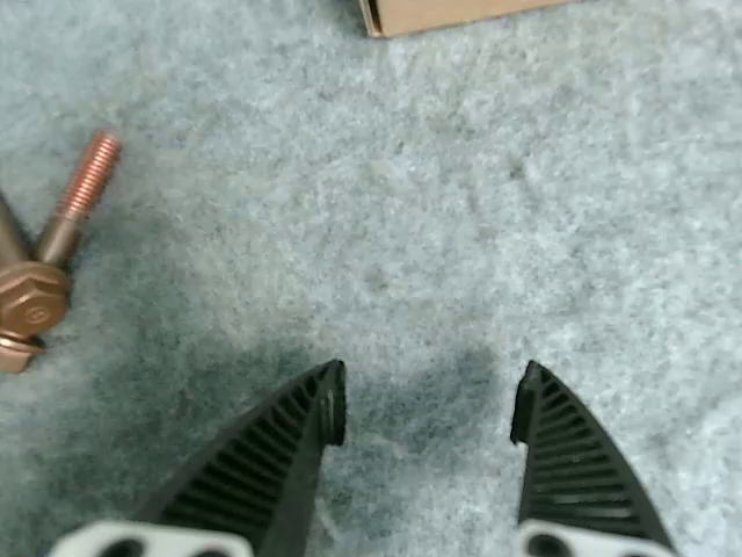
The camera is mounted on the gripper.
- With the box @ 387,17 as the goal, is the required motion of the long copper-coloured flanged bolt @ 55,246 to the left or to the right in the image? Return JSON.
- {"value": "right"}
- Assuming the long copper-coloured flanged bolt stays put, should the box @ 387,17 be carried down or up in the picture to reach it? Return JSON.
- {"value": "down"}
